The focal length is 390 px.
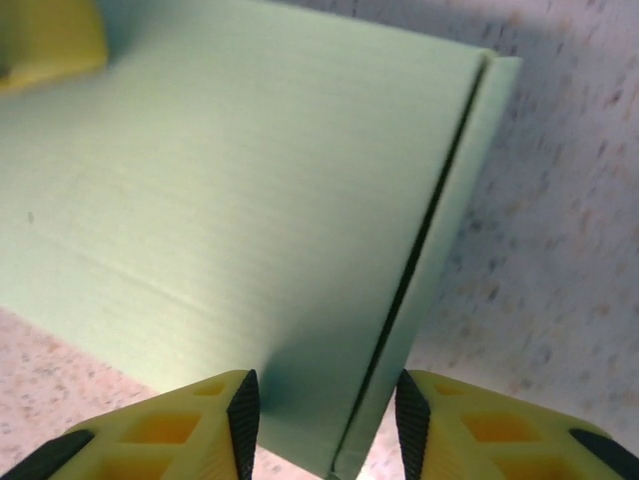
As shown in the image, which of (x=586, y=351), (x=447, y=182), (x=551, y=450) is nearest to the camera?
(x=551, y=450)

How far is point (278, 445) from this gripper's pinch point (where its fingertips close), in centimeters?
2.2

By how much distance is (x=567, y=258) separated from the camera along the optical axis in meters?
0.111

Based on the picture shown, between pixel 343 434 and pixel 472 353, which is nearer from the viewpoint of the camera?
pixel 343 434

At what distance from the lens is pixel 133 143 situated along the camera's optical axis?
0.109 meters

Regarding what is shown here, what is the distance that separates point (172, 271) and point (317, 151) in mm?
51

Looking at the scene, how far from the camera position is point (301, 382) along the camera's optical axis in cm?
9.8

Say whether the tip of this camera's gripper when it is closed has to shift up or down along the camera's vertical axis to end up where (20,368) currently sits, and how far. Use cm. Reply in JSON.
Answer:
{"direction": "down", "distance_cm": 2.3}

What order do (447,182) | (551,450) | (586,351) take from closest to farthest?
(551,450) < (447,182) < (586,351)

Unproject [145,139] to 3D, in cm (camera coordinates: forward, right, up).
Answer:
(10.7, -4.9, 2.9)

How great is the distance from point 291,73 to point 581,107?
8.3 cm

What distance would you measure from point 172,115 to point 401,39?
2.44 inches

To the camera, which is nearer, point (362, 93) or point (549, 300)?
point (362, 93)

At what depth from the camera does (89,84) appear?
0.112m

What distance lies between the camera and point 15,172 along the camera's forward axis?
12.1cm

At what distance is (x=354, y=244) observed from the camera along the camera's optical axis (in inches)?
3.65

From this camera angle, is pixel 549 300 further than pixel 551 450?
Yes

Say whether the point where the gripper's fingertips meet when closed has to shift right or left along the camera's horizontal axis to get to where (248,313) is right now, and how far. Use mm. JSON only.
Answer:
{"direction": "left", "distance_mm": 20}

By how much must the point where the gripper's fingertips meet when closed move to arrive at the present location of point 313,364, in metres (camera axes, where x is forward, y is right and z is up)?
(0.003, -0.003, 0.005)

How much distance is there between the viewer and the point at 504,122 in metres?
0.116

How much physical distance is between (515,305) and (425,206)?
2.01 inches

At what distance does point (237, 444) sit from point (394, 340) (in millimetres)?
41

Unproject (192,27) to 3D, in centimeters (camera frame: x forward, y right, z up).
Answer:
(10.2, -3.4, 5.7)

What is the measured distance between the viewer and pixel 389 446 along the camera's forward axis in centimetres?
12.7

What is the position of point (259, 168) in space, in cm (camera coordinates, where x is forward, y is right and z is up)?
(9.9, -1.6, 1.9)

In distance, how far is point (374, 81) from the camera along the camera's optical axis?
0.090m

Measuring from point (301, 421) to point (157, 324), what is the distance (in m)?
0.048
